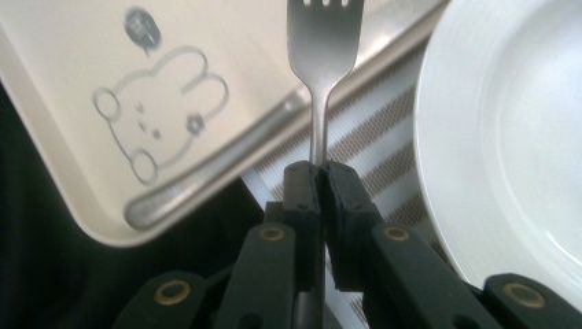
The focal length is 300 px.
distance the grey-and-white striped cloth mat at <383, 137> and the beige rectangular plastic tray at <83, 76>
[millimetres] 185 millimetres.
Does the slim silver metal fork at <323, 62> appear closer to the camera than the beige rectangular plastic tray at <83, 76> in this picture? Yes.
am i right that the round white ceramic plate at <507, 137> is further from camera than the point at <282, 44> No.
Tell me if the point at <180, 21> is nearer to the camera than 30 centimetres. Yes.
